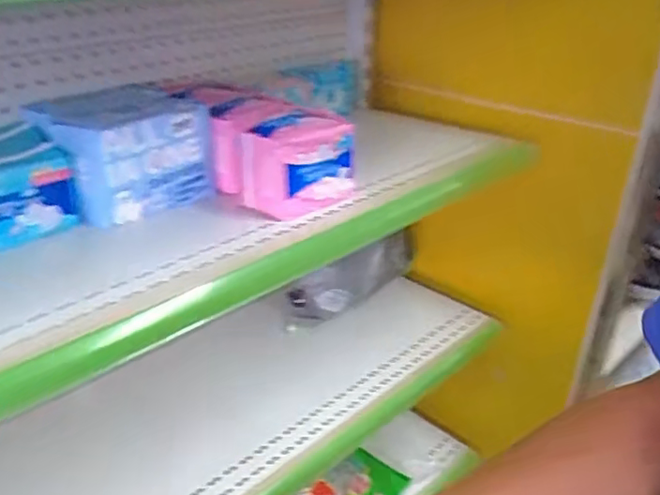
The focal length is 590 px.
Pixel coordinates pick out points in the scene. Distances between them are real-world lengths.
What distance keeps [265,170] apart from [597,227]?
0.889 m

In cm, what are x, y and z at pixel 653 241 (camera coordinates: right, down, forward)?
(70.6, -1.3, 133.5)

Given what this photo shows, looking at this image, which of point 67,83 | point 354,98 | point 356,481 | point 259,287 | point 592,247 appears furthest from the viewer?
point 592,247

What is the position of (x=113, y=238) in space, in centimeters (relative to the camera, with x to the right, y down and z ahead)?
(-23.2, -1.0, 62.3)

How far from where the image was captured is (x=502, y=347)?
51.00 inches

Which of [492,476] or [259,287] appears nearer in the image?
[492,476]

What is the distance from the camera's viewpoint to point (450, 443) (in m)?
1.187

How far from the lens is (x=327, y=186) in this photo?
67.5cm

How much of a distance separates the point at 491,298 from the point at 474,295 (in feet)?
0.157

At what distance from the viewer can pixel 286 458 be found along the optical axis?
75.8 cm

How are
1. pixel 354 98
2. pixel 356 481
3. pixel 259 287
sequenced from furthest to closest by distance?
pixel 356 481, pixel 354 98, pixel 259 287

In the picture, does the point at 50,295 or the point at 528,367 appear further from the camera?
the point at 528,367

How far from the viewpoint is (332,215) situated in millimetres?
668

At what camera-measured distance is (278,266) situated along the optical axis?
0.585 metres

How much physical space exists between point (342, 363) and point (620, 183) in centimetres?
66.0

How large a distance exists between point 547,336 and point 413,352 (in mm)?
490

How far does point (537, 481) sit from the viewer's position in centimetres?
45.8

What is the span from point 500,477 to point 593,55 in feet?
1.640

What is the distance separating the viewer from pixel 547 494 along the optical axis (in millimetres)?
457

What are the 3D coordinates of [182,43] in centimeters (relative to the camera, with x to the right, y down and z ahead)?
(-19.8, -27.3, 78.4)

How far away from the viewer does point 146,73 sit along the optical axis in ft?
2.621

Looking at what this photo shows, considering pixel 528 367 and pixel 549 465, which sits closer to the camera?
pixel 549 465

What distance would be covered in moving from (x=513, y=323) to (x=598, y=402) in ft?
2.833
